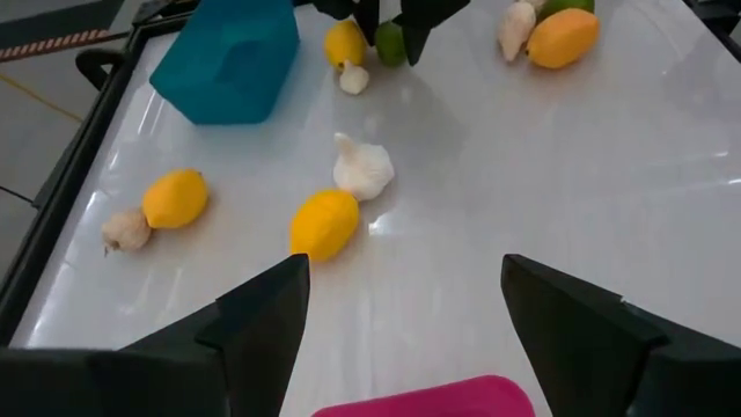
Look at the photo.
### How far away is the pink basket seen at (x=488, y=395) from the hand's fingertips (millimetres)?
142 millimetres away.

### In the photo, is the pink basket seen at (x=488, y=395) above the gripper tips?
No.

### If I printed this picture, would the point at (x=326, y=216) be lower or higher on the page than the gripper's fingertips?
In the picture, the point at (x=326, y=216) appears higher than the gripper's fingertips.

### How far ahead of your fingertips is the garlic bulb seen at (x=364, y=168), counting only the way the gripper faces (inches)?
I'd say 9.0 inches.

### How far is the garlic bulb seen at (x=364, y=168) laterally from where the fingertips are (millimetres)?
Should be 19 millimetres left.

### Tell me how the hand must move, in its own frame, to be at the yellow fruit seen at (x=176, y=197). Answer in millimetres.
The hand-frame displacement from the fingertips to the yellow fruit seen at (x=176, y=197) is 195 millimetres left, 51 millimetres down and 236 millimetres forward.

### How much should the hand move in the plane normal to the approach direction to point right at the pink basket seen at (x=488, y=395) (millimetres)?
The in-plane displacement from the gripper axis to the pink basket seen at (x=488, y=395) amounts to 54 millimetres right and 114 millimetres down.

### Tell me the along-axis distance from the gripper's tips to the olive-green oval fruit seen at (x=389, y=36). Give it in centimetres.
The olive-green oval fruit seen at (x=389, y=36) is 38.0 centimetres ahead.

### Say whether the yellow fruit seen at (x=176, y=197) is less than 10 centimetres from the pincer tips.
No.

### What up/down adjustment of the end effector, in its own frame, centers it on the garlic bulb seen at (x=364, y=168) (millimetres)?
In gripper coordinates, the vertical correction needed to align with the garlic bulb seen at (x=364, y=168) is 22 millimetres down.

